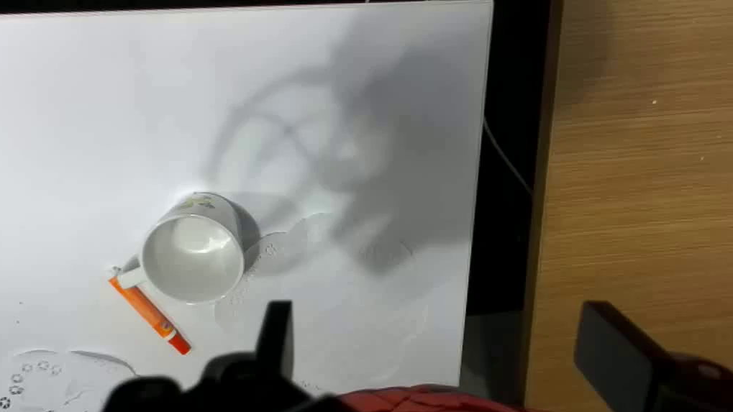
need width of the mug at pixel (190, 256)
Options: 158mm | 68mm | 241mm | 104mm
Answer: 104mm
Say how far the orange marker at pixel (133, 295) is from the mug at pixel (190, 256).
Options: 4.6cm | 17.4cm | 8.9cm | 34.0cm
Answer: 8.9cm
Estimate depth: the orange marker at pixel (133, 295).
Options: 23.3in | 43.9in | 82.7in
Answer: 23.3in
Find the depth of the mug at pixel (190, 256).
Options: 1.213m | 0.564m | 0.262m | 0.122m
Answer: 0.564m
